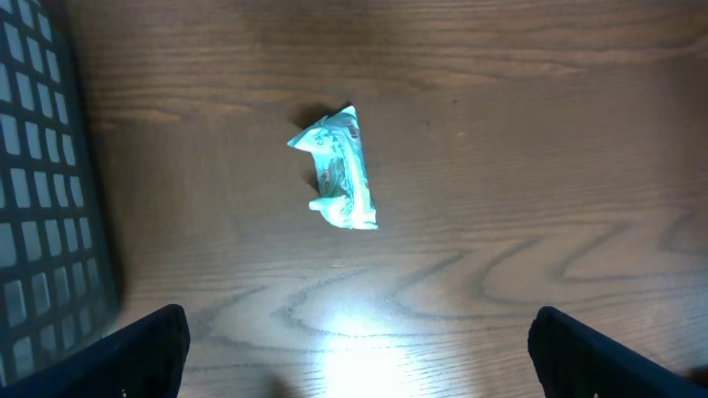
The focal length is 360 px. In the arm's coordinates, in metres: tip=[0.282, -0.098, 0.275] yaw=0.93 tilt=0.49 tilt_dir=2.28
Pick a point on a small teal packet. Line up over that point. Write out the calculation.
Small teal packet: at (330, 138)
Where the gripper would land: (323, 238)
Gap right in the image ≈ 0.005 m
Gap up in the image ≈ 0.102 m
Image right, in the arm's axes = (cos(yaw), sin(yaw)) = (cos(0.93), sin(0.93)) = (0.598, 0.802)
Image up, in the arm's axes = (-sin(yaw), cos(yaw)) = (-0.802, 0.598)
Move = gap right · image right + gap up · image up = 0.005 · (0.598, 0.802) + 0.102 · (-0.802, 0.598) = (-0.079, 0.065) m
New position = tip + move = (0.282, -0.098) + (-0.079, 0.065) = (0.203, -0.033) m
Distance to move = √((-0.079)² + 0.065²) = 0.102 m
Lined up to begin with (within 0.02 m)? 0.102 ≥ 0.02, so no
